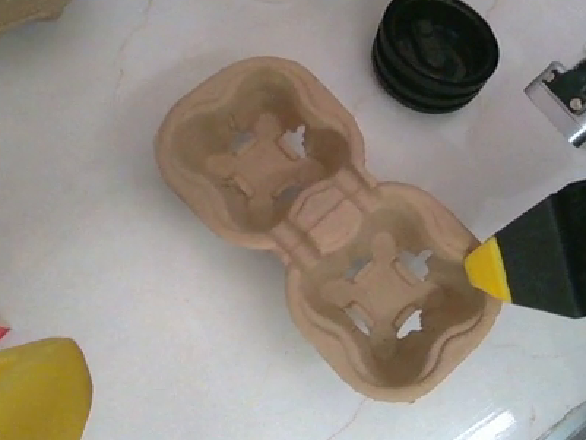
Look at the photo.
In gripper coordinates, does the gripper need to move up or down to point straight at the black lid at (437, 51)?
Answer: Shift down.
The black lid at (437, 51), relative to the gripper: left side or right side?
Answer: I'd say right.
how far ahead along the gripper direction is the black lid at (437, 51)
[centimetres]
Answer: Around 34.9 centimetres forward.
